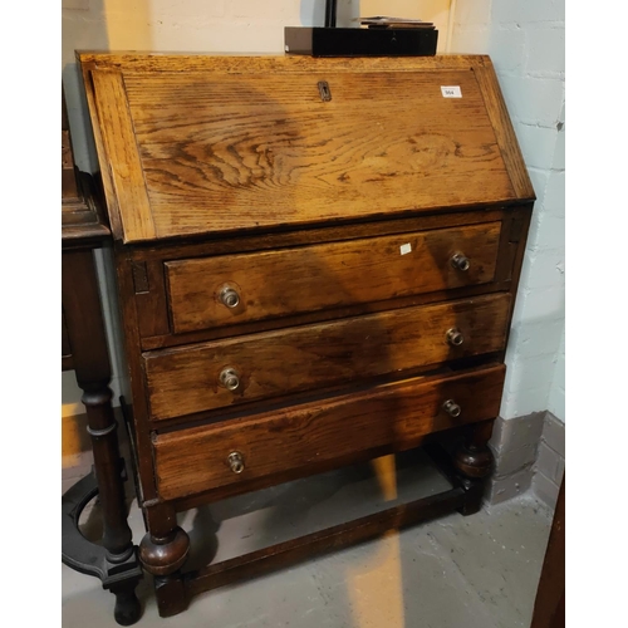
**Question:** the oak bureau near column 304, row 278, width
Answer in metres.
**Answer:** About 0.73 metres.

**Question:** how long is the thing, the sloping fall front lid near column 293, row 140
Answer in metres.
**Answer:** About 0.74 metres.

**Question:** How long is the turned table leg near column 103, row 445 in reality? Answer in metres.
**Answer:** About 0.67 metres.

